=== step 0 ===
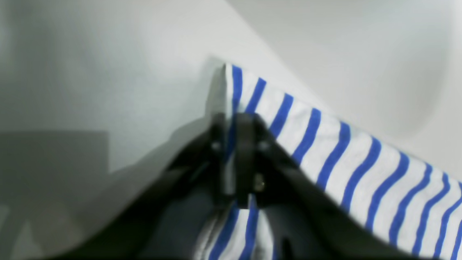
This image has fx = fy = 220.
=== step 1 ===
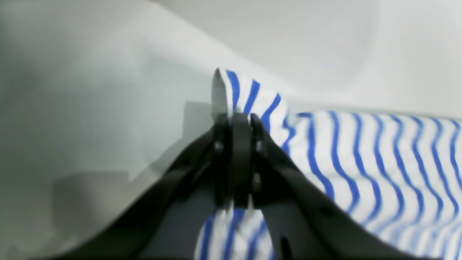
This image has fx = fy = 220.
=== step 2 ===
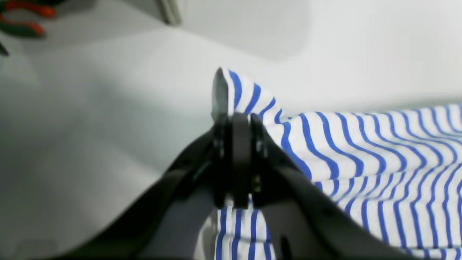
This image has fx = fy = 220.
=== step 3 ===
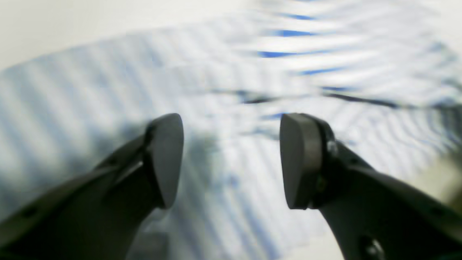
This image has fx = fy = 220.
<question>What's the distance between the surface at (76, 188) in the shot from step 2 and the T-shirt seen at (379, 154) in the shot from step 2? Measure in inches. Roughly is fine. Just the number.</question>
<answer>14</answer>
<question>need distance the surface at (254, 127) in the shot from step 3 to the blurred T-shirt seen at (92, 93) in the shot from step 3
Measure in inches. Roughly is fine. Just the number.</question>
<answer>4</answer>
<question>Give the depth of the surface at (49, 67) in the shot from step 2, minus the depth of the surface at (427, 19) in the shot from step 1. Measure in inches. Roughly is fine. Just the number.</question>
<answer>5</answer>
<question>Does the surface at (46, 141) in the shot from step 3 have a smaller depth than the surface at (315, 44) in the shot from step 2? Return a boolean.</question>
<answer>True</answer>
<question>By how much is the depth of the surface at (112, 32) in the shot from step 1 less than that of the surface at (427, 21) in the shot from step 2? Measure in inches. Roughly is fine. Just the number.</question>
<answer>5</answer>
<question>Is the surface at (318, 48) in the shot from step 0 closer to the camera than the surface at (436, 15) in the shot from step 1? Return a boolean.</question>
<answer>True</answer>
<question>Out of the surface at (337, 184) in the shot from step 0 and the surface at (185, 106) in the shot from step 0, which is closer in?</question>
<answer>surface at (185, 106) in the shot from step 0</answer>
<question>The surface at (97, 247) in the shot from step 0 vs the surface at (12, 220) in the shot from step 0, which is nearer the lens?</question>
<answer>surface at (97, 247) in the shot from step 0</answer>
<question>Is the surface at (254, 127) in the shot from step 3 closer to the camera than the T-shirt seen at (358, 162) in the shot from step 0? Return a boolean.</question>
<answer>False</answer>
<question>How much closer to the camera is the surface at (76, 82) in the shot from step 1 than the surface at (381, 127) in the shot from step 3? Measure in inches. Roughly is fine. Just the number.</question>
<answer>1</answer>
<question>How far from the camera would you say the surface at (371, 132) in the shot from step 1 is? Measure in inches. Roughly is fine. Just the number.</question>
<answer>7</answer>
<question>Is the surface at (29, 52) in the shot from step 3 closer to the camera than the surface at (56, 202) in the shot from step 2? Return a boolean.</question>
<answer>True</answer>
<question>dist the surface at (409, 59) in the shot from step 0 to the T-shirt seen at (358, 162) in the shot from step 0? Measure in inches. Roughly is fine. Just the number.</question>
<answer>3</answer>
